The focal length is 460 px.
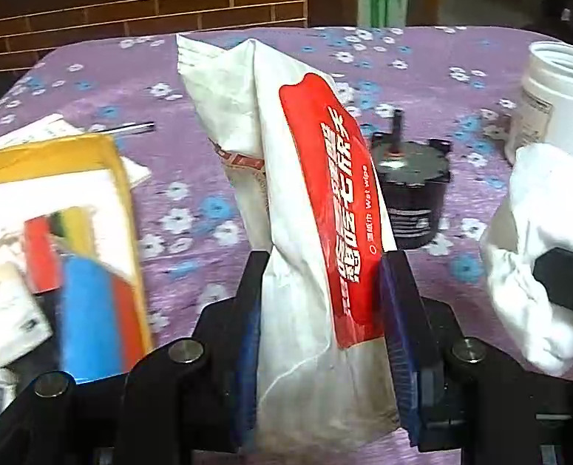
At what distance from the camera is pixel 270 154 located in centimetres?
11.1

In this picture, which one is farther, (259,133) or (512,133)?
(512,133)

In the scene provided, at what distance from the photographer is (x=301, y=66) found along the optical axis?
125 millimetres

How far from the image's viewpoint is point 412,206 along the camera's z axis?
0.28 meters

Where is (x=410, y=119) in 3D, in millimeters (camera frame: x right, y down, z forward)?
(126, -113, 439)

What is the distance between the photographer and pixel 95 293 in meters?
0.22

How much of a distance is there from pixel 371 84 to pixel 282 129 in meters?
0.41

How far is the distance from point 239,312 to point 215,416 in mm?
30

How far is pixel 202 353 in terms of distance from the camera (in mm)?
87

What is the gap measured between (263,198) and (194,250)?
7.30 inches

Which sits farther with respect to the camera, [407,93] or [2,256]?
[407,93]

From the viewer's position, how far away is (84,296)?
0.698 feet

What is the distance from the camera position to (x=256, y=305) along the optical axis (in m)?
0.10

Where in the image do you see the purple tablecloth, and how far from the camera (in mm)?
[201, 209], 341 mm

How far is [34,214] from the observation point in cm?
31.7

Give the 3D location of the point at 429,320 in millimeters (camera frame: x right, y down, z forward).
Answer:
(31, 20, 97)

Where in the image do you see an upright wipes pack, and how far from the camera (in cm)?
(304,224), 11.0 cm

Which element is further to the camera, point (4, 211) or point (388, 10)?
point (388, 10)

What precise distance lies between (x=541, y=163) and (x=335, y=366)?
12.5cm
